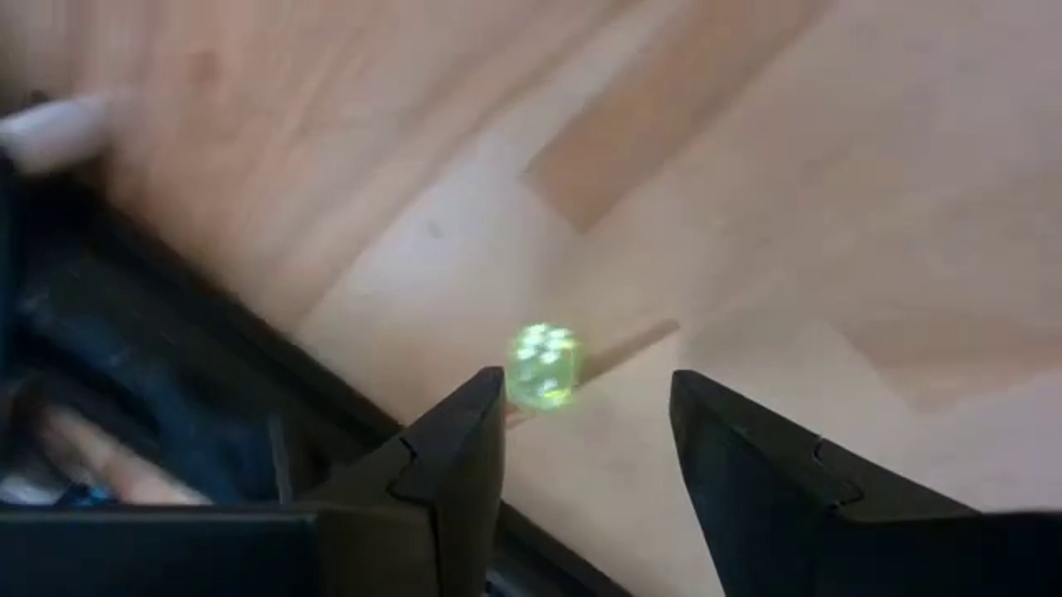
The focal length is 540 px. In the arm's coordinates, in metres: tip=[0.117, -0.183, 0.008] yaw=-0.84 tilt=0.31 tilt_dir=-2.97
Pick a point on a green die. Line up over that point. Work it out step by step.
Green die: pixel (545, 365)
Where the gripper would land: (589, 357)
Offset right in the image ≈ -0.010 m
Offset up in the image ≈ 0.001 m
Image right, in the arm's axes = (cos(yaw), sin(yaw)) = (cos(-0.84), sin(-0.84)) = (0.667, -0.745)
Image up, in the arm's axes = (-sin(yaw), cos(yaw)) = (0.745, 0.667)
Move = offset right · image right + offset up · image up = -0.010 · (0.667, -0.745) + 0.001 · (0.745, 0.667) = (-0.006, 0.008) m
Target = tip + move = (0.117, -0.183) + (-0.006, 0.008) = (0.111, -0.175) m
Distance to move = √((-0.006)² + 0.008²) = 0.010 m
Lined up before moving (within 0.02 m)? 0.010 < 0.02, so yes
